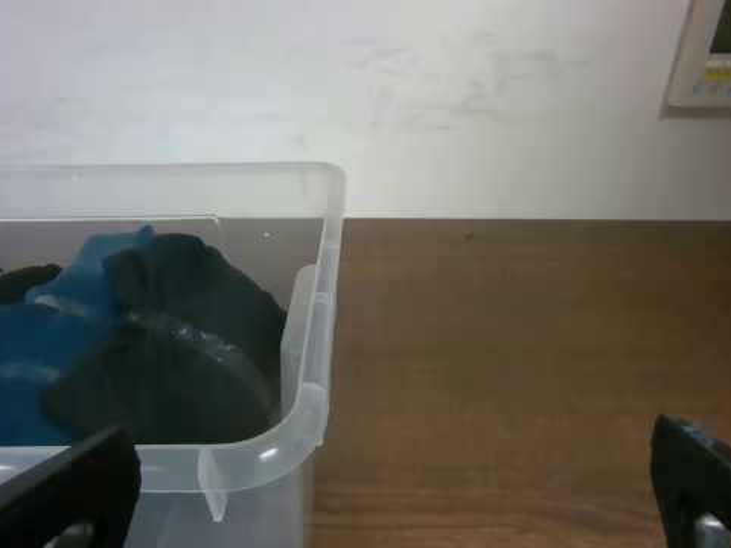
Question: How far does the hand need to go straight ahead to be even with the black garment @ (x=168, y=381) (cm)? A rough figure will do. Answer in JSON.
Answer: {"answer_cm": 13}

Question: How far does the hand have to reach forward to get level with the bin @ (x=226, y=497) (cm)? A rough figure will do. Answer in JSON.
Answer: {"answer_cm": 4}

Question: Gripper needs to go left or right to reach the black garment @ (x=168, y=381)? Answer in JSON.
Answer: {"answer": "left"}

Question: Determine the left-right offset of the bin @ (x=226, y=497) from the fingertips. (in cm) A rough figure will do. Answer in JSON. Use signs: + is right.
Answer: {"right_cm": -4}

